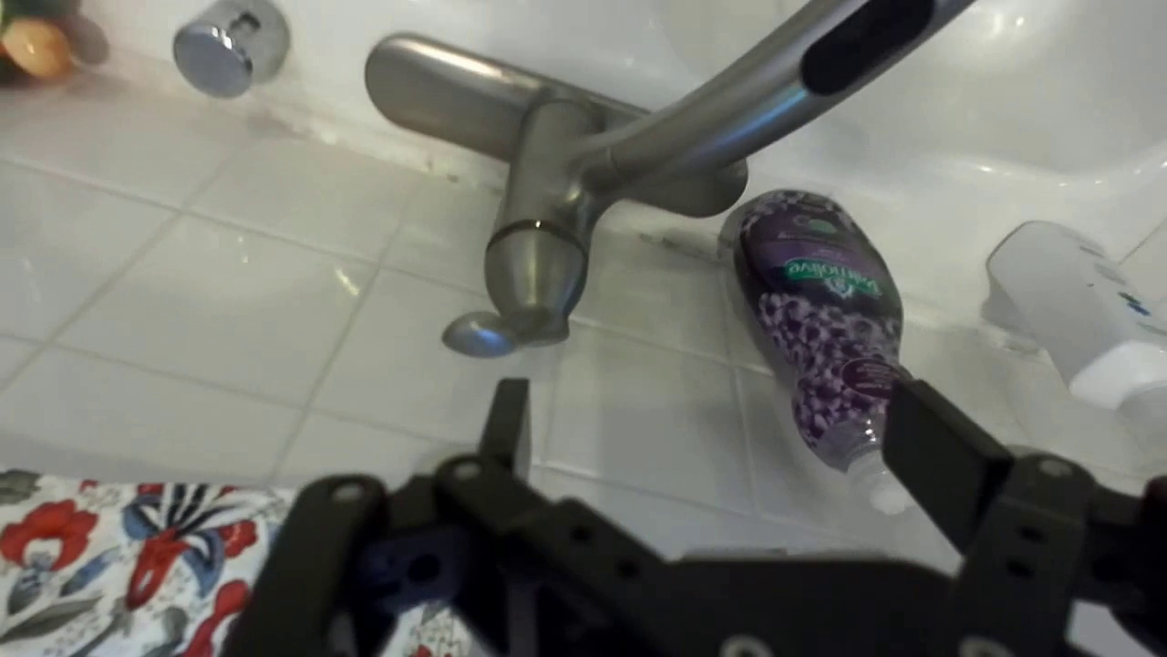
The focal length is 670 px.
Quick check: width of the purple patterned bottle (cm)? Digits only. 8.2
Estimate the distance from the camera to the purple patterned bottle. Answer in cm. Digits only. 37.2
